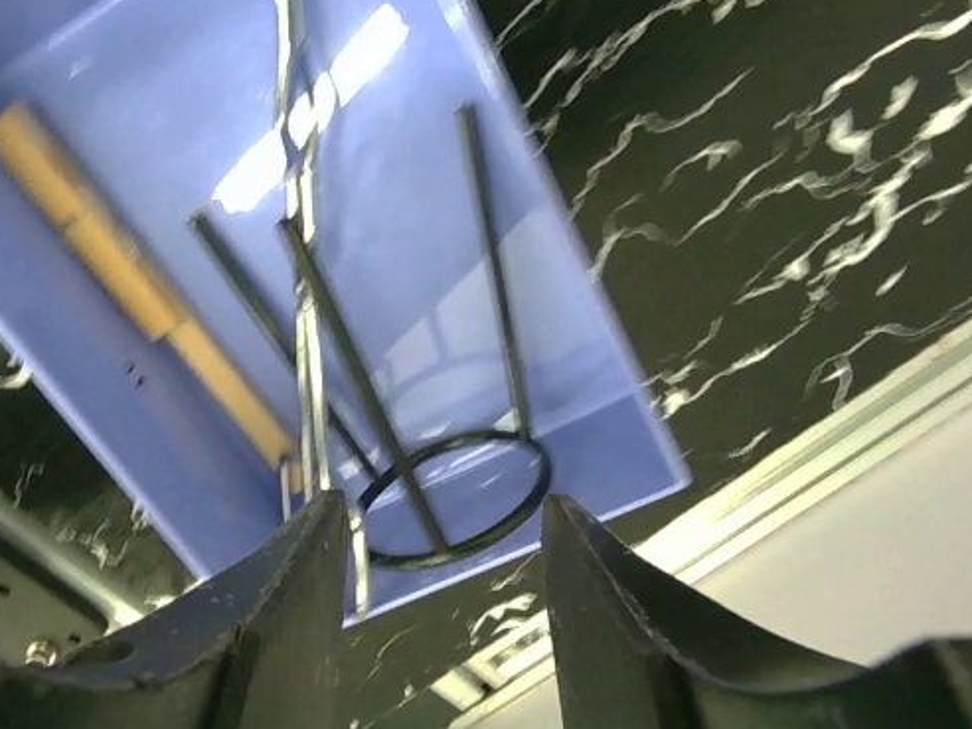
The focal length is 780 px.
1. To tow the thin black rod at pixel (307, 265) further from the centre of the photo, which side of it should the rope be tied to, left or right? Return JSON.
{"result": "left"}
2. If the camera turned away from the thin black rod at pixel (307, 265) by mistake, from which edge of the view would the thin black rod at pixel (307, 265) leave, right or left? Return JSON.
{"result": "left"}
